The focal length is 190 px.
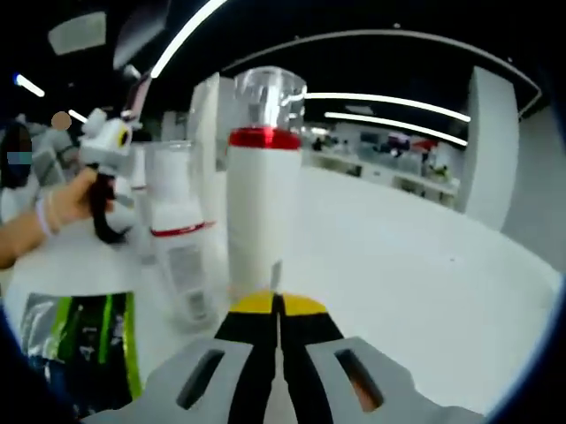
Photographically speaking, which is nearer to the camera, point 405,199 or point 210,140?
point 210,140

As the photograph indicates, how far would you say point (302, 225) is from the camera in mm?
293

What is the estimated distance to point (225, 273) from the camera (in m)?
0.172

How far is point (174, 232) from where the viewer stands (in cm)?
7.4

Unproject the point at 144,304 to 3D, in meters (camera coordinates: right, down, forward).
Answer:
(-0.113, 0.077, 0.112)

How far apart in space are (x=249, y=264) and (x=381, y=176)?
7.223 feet

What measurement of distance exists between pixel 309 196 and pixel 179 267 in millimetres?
400

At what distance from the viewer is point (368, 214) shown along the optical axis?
0.378 m

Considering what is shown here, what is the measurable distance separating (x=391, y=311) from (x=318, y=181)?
21.63 inches

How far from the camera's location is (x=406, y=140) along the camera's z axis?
3615mm

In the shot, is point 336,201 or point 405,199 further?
point 405,199

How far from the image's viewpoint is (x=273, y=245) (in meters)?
0.100

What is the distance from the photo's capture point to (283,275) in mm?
179

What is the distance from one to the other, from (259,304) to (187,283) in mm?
40

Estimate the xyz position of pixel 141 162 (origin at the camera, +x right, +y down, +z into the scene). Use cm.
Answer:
(-12.6, -4.5, 13.3)

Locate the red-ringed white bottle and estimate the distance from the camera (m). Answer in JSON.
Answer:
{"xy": [263, 208], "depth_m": 0.092}

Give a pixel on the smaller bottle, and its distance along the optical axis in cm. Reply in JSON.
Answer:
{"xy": [181, 252], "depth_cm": 7.9}

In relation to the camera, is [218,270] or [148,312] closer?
[148,312]

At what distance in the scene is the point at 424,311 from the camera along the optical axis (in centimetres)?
12.6

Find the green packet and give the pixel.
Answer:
[87, 340]
